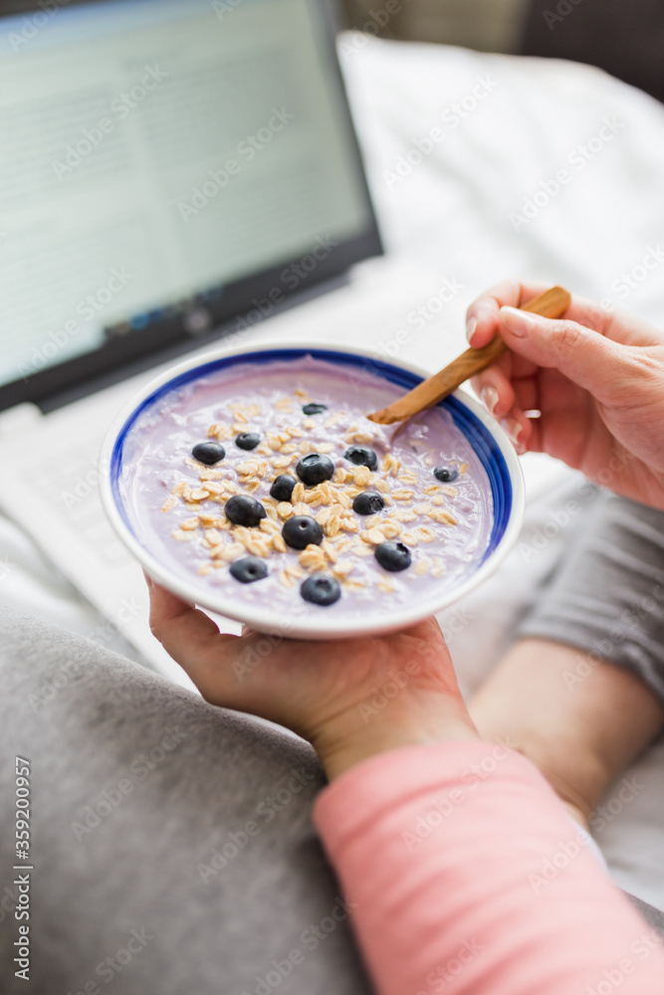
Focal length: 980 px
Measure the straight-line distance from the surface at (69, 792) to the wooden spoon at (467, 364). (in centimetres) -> about 24.0 cm
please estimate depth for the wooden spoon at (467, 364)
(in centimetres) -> about 43.2 cm
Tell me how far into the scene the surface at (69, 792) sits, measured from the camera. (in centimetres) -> about 32.5 cm
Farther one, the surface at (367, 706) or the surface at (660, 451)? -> the surface at (660, 451)
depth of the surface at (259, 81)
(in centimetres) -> about 60.7 cm
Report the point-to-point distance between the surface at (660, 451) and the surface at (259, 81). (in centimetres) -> about 34.4 cm
